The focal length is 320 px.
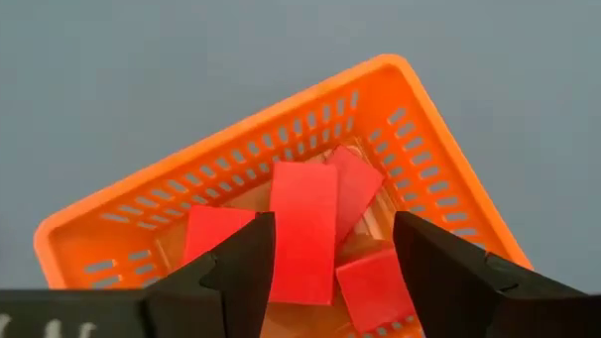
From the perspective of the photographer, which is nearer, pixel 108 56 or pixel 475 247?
pixel 475 247

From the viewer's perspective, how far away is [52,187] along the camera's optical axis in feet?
0.580

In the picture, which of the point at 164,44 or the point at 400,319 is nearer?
the point at 400,319

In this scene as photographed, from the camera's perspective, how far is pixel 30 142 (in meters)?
0.181

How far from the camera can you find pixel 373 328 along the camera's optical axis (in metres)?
0.131

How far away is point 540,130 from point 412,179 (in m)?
0.092

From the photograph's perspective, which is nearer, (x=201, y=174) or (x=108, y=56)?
(x=201, y=174)

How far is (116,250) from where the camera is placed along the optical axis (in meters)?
0.137

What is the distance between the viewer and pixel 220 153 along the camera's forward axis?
0.123 metres

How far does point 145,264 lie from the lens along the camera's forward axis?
0.500 ft

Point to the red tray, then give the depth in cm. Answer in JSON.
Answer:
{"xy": [134, 227], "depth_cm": 14.3}

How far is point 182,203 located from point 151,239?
0.031 metres

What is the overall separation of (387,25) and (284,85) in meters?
0.072

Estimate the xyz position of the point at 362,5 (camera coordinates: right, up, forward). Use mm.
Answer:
(37, 99, 193)

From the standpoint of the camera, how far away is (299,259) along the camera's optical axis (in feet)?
0.428

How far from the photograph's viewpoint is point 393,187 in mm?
168

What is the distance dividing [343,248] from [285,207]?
4.1cm

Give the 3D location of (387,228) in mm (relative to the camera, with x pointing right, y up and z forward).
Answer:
(46, -32, 170)
